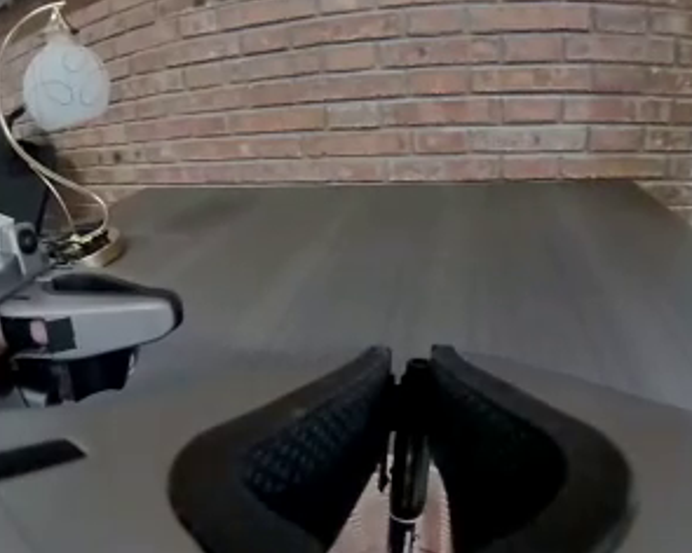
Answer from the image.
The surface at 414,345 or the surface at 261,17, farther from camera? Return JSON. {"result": "surface at 261,17"}
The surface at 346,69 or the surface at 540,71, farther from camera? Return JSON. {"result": "surface at 346,69"}
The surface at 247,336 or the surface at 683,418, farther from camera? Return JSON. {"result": "surface at 247,336"}
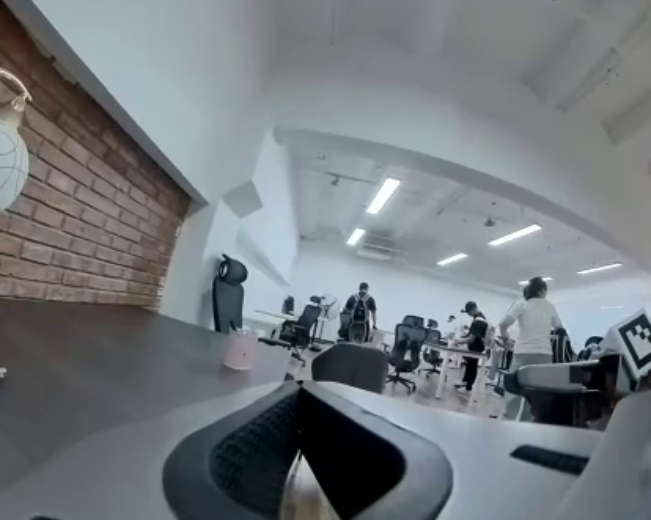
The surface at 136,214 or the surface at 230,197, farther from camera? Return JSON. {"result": "surface at 230,197"}
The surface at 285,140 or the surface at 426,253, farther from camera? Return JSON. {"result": "surface at 426,253"}
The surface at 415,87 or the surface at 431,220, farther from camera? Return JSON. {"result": "surface at 431,220"}
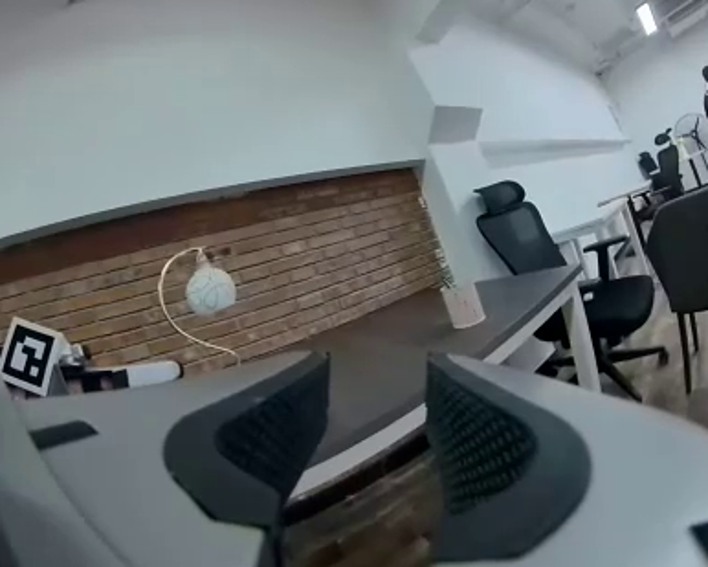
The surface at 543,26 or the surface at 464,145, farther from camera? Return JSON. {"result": "surface at 543,26"}
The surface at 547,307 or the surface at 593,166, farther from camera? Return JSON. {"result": "surface at 593,166"}
